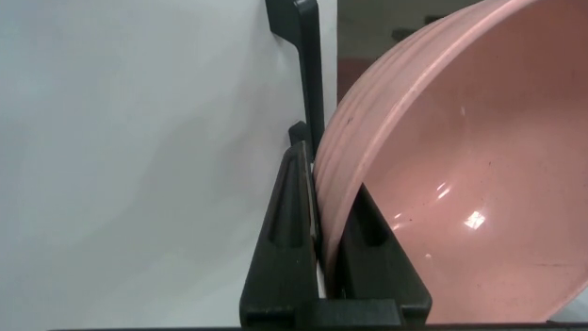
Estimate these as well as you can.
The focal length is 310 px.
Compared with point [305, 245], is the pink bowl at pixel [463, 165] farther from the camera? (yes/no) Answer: yes
